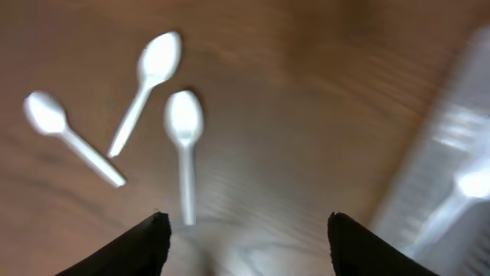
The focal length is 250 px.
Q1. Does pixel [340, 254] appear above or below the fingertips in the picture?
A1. Pixel [340, 254] appears below the fingertips in the picture.

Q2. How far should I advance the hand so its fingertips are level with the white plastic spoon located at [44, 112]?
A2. About 9.0in along the axis.

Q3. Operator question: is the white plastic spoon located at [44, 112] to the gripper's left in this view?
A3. Yes

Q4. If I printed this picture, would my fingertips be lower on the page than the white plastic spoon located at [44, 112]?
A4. Yes.

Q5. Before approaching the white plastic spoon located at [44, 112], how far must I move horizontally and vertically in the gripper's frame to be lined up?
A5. Go 10.3in to the left and 1.4in down.

